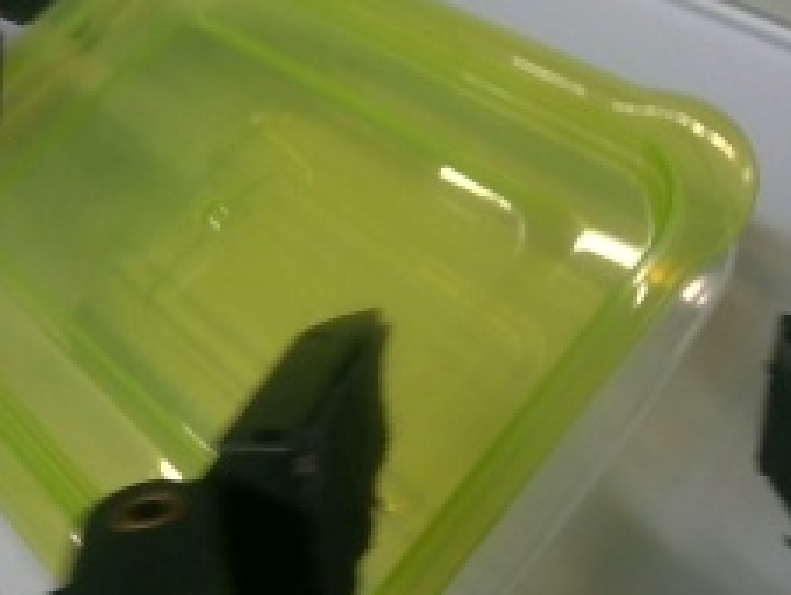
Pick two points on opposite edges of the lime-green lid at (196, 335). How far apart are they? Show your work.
Actual span ≈ 16.0 cm
Endpoints: (26, 537), (467, 16)
Span in pixels = sqrt((467 - 26)^2 + (537 - 16)^2) = 683 px
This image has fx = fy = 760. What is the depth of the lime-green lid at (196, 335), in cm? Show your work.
Depth = focal length * actual span / span in pixels = 760 * 16.0 / 683 = 17.8 cm
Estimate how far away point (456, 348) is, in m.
0.164
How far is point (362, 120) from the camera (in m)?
0.194
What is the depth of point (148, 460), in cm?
16.9
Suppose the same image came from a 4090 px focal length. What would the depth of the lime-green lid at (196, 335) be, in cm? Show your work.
Depth = focal length * actual span / span in pixels = 4090 * 16.0 / 683 = 95.8 cm
